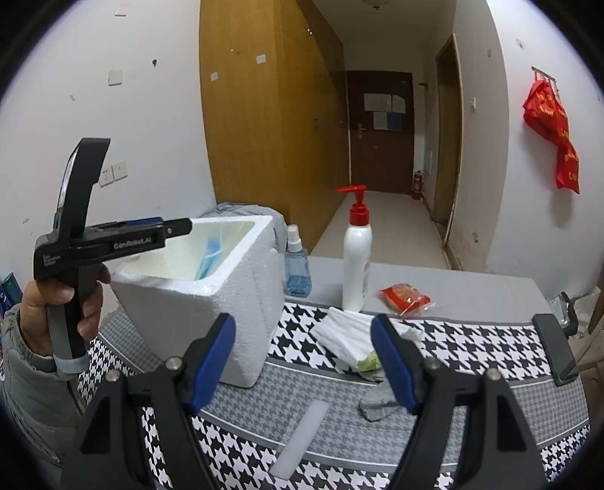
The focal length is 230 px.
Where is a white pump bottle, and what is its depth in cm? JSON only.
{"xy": [357, 264], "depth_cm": 30.7}
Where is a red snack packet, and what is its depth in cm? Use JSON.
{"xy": [406, 298], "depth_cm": 34.3}
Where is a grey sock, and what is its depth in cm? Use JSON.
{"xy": [378, 401], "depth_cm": 20.8}
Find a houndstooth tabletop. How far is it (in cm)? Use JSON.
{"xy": [472, 351], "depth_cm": 25.5}
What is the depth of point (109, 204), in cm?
80.9
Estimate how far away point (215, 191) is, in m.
1.57
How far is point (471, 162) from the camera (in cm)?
123.0
